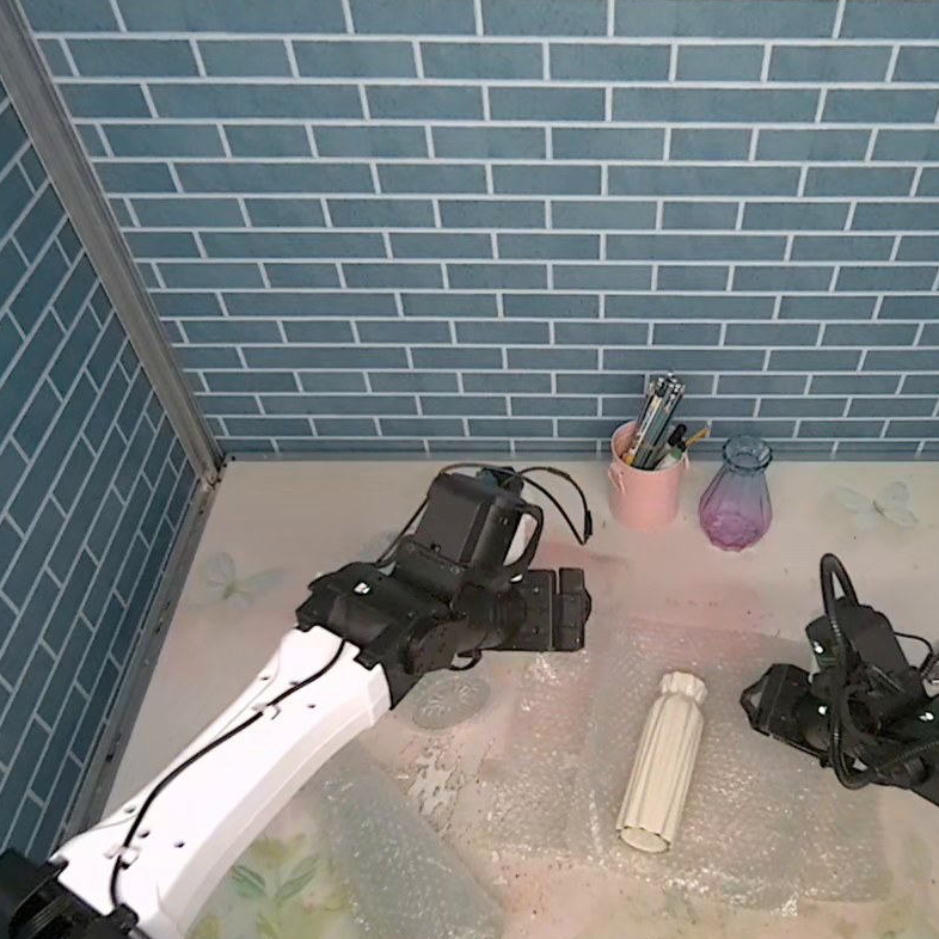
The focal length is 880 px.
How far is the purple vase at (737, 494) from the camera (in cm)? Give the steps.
Edge pixels: (737, 435), (737, 553)
Physical span ≈ 15.1 cm
Apparent span = 553 − 435 = 118 px
Depth = focal length × physical span ÷ apparent span = 880 × 15.1 ÷ 118 = 112.6 cm
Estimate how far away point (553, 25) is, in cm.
83.6
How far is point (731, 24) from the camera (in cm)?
83.4
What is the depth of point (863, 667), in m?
0.678
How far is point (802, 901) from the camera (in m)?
0.842
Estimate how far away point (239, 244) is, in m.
1.013
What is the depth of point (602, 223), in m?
0.996
